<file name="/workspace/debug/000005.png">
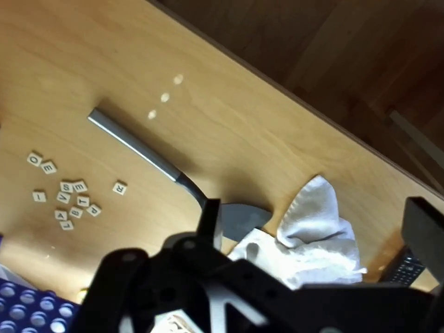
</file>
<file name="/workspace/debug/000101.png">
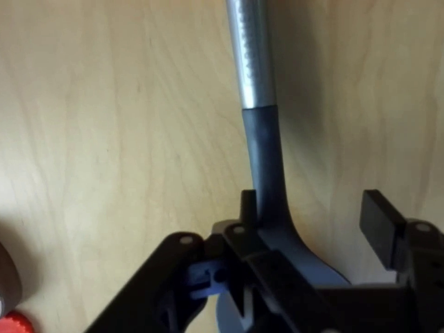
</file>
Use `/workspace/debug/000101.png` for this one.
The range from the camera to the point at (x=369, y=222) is 0.152 m.
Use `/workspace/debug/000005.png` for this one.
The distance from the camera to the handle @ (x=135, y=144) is 0.522 m.
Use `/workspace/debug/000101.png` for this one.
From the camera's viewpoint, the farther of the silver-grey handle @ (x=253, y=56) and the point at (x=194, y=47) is the point at (x=194, y=47).
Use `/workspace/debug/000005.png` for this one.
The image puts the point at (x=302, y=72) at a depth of 1.257 m.
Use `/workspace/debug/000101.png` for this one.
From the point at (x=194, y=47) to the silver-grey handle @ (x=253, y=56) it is 0.042 m.
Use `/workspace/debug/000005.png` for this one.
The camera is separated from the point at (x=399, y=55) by 1.200 m.
